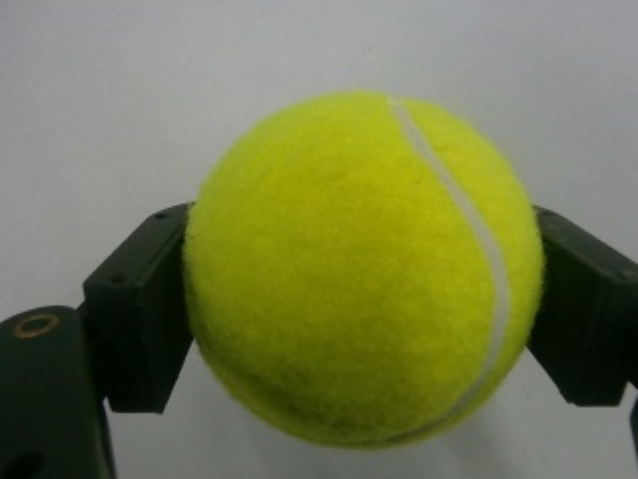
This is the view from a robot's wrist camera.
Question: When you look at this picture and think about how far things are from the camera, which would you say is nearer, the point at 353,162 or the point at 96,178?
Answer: The point at 353,162.

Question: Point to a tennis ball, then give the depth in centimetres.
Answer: 365,270, 6.2 centimetres

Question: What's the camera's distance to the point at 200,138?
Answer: 16.9 centimetres.

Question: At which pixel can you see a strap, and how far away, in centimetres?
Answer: I don't see a strap.

